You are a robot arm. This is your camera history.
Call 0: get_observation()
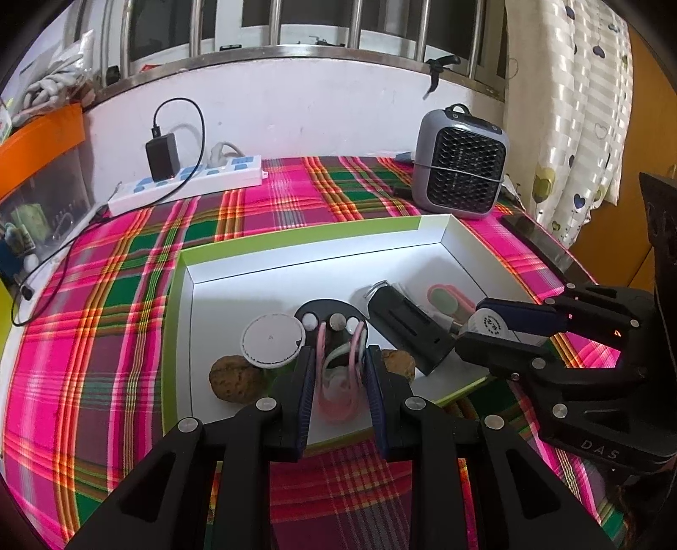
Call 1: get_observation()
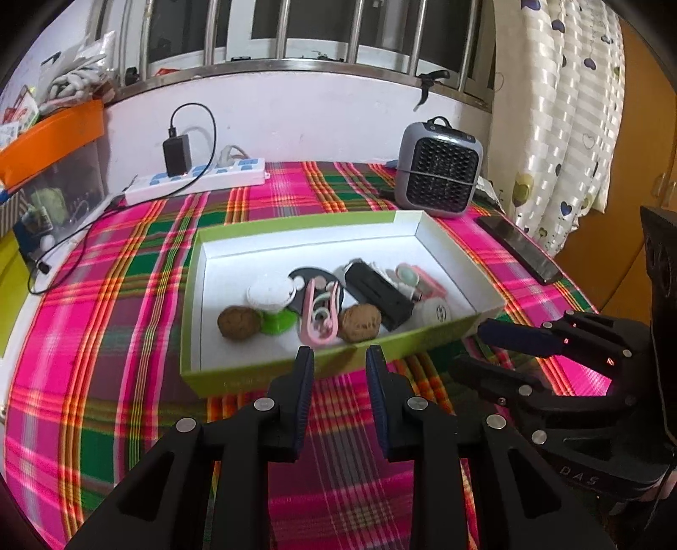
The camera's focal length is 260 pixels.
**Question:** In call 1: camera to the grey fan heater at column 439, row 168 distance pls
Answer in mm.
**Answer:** 304 mm

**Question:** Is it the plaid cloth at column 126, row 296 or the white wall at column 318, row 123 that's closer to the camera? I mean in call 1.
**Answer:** The plaid cloth

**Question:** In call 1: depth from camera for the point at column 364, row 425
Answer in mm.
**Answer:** 144 mm

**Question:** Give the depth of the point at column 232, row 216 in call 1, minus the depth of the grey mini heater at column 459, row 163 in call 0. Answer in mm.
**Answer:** 47 mm

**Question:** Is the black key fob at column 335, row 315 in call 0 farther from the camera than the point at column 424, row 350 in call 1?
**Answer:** No

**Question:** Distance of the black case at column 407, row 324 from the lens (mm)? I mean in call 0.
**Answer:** 154 mm

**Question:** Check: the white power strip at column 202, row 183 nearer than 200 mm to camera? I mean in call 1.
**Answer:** No

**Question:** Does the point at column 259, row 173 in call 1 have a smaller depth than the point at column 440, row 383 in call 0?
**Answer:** No

